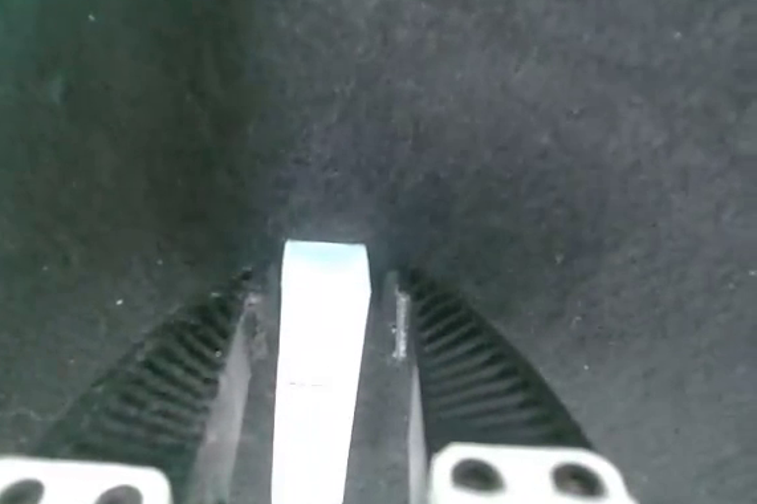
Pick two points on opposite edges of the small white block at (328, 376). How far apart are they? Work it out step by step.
True size ≈ 1.7 cm
Opposite edges: (277, 374), (358, 378)
Apparent size = sqrt((358 - 277)^2 + (378 - 374)^2) = 81 px
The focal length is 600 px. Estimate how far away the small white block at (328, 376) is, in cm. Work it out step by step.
Depth = focal length * true size / apparent size = 600 * 1.7 / 81 = 12.6 cm
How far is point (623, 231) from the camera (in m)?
0.12
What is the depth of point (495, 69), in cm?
10.4
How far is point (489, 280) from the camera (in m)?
0.13
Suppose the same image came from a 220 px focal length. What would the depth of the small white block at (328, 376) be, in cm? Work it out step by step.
Depth = focal length * true size / apparent size = 220 * 1.7 / 81 = 4.6 cm
